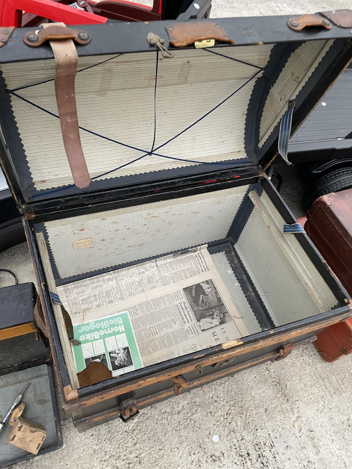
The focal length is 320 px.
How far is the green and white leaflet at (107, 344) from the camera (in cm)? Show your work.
Opposite edges: (74, 357), (136, 341)
Actual size ≈ 23.7 cm
Size in the image = sqrt((136 - 74)^2 + (357 - 341)^2) = 64 px
Depth = focal length * actual size / size in the image = 320 * 23.7 / 64 = 118.5 cm
